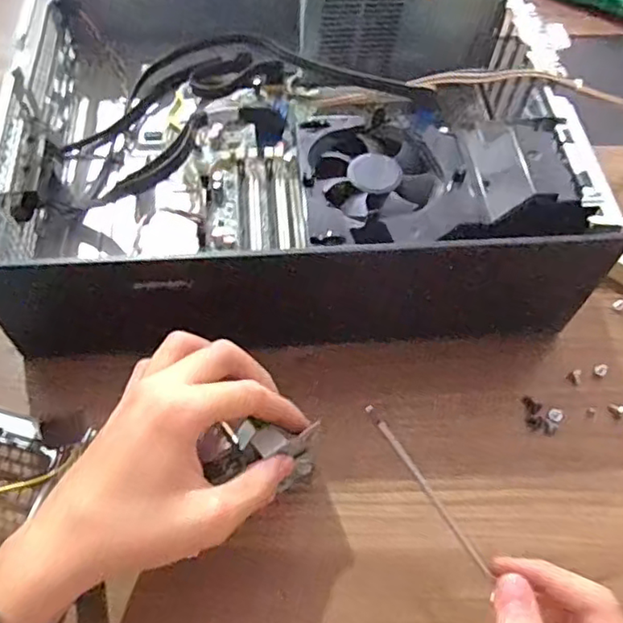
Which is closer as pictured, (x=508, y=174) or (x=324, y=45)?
(x=508, y=174)

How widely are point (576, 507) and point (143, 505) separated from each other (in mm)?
255

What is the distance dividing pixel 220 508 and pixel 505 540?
178 millimetres

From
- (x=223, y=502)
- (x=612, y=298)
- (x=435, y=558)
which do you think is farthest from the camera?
(x=612, y=298)

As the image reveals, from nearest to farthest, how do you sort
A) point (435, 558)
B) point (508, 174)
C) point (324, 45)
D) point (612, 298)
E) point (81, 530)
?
point (81, 530), point (435, 558), point (508, 174), point (612, 298), point (324, 45)

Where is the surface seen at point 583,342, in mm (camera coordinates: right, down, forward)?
(180, 21, 421)

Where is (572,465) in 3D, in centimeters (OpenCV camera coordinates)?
(15.7, 9.4, 37.8)

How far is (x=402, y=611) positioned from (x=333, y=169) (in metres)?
0.267

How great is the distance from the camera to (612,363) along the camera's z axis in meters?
0.417

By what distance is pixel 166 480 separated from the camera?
25.3 centimetres

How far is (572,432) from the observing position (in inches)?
15.28

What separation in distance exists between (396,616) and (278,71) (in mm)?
426

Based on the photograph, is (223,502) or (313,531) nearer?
(223,502)

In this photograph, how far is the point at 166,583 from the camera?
326 millimetres

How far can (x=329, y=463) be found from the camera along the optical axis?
0.363 m

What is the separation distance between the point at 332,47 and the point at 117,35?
7.64 inches

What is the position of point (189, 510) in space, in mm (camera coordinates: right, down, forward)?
(-53, 86, 254)

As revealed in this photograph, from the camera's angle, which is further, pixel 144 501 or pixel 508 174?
pixel 508 174

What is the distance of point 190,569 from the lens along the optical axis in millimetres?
331

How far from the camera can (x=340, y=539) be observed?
0.343 meters

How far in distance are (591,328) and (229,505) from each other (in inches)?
11.38

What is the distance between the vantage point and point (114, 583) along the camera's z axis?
31.9 cm

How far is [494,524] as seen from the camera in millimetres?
353
